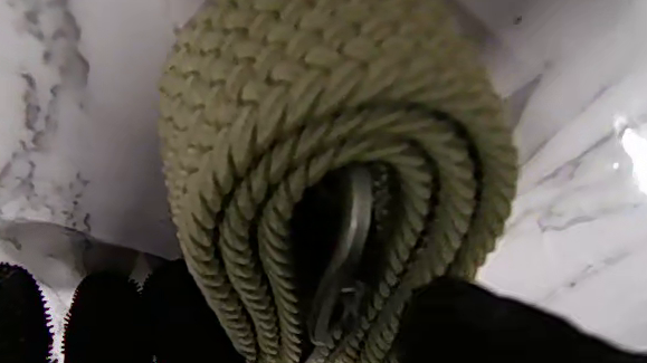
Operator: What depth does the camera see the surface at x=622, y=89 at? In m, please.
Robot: Approx. 0.143 metres.
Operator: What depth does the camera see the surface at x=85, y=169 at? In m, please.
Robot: Approx. 0.119 metres.
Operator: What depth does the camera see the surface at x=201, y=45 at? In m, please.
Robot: Approx. 0.097 metres.
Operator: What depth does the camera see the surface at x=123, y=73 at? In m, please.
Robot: Approx. 0.104 metres.
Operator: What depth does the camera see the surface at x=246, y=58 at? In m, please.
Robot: Approx. 0.088 metres.
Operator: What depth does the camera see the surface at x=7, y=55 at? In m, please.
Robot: Approx. 0.095 metres.
